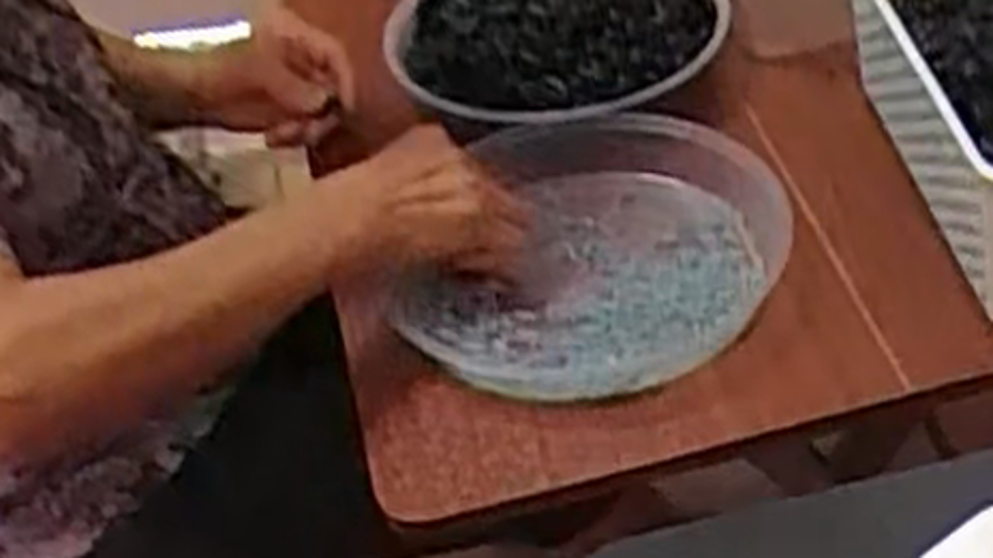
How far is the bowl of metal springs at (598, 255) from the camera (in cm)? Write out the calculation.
Edges: (401, 281), (779, 281)
Real size ≈ 21.9 cm
Apparent size = 779 - 401 = 378 px
Focal length ≈ 1560 px
Distance from the camera = focal length · real size / apparent size = 1560 · 21.9 / 378 = 90.4 cm
